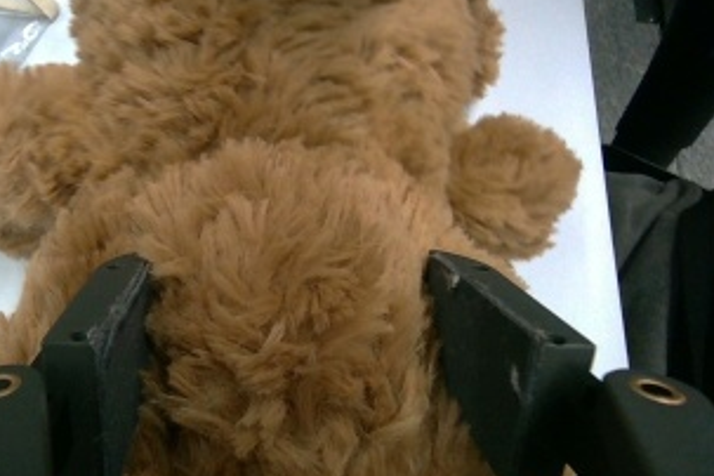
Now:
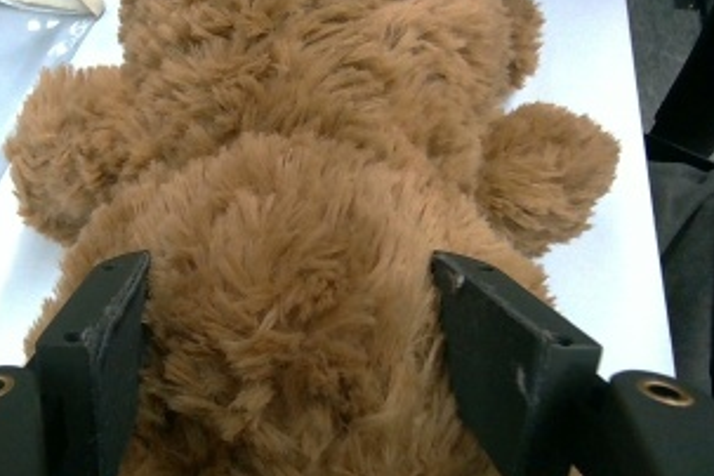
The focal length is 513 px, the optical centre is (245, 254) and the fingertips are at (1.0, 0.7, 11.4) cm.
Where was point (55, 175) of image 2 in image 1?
[2, 183]
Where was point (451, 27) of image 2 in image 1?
[424, 40]
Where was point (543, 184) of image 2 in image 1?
[496, 195]
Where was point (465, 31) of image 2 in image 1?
[438, 44]
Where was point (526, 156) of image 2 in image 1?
[483, 167]
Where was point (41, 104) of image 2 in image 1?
out of view
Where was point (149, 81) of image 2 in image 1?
[109, 84]
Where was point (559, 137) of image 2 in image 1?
[519, 150]
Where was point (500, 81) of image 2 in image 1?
[466, 93]
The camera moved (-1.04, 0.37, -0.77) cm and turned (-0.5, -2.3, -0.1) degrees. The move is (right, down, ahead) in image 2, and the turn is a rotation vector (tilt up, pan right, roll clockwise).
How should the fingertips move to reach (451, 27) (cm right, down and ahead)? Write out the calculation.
In image 1: (424, 40)
Lens distortion: small
Without the rotation = (424, 40) rotated by (0.5, 2.3, 0.1) degrees = (449, 32)
Disparity in y = 32 − 27 = 5 px, too small to triangulate
Depth by eye ≈ 13.3 cm
Right of the camera = (x − centre x) × depth / focal length = (451 − 245) × 13.3 / 513 = 5.3 cm
Down from the camera = (y − centre y) × depth / focal length = (27 − 254) × 13.3 / 513 = -5.9 cm
Offset = (right, down, depth) − fingertips = (5.3, -5.9, 13.3) − (1.0, 0.7, 11.4) = (4.3, -6.6, 1.9) cm
Would the fingertips close on that exact spot? no
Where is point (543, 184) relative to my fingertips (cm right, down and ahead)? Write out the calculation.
In image 1: (496, 195)
Lens distortion: small
Without the rotation = (496, 195) rotated by (0.5, 2.3, 0.1) degrees = (522, 190)
Disparity in x = 522 − 543 = -21 px
Pixels from centre = 522 − 245 = 277 px
Depth = (focal length × move right − pixels from centre × move ahead) / disparity = (513 × (-1.04) − 277 × (-0.77)) / (-21) = (-533.52 − (-213.29)) / (-21) = -320.23 / (-21) = 15.2 cm
Right of the camera = (x − centre x) × depth / focal length = (543 − 245) × 15.2 / 513 = 8.8 cm
Down from the camera = (y − centre y) × depth / focal length = (184 − 254) × 15.2 / 513 = -2.1 cm
Offset = (right, down, depth) − fingertips = (8.8, -2.1, 15.2) − (1.0, 0.7, 11.4) = (7.8, -2.8, 3.8) cm
Would the fingertips close on that exact spot? no
